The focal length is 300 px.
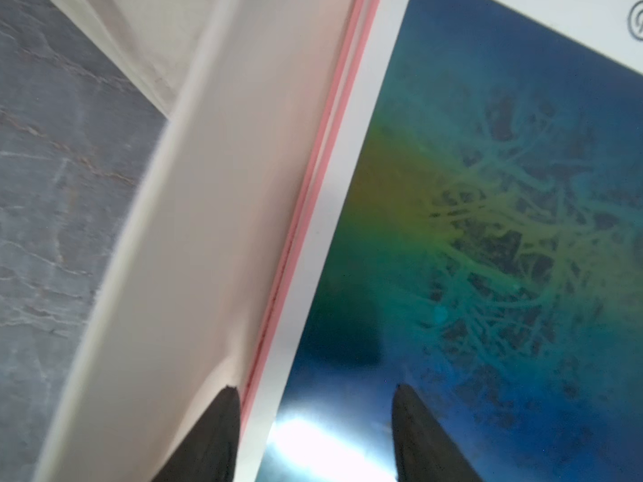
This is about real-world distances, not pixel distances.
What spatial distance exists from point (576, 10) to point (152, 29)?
14.5 cm

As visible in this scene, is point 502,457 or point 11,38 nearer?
point 11,38

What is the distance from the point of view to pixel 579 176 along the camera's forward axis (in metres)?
0.11

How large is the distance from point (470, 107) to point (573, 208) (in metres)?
0.05

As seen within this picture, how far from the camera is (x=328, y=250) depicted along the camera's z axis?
0.10 metres

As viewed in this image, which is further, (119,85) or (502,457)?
(502,457)

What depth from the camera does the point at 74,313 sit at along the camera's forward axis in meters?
0.11

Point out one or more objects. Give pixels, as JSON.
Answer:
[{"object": "box wall", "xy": [200, 200]}]

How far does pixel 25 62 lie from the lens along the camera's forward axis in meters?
0.10

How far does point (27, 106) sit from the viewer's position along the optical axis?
3.85 inches

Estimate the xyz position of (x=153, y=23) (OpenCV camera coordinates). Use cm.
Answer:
(-5.5, -6.6, 9.4)

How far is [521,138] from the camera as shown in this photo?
0.355 feet

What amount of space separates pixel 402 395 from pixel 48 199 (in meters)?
0.13

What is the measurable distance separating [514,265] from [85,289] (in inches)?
6.14

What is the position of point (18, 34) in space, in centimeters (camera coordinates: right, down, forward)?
(-10.2, -6.5, 9.5)

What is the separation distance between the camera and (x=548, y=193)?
11.2 cm

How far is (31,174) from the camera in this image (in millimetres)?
100
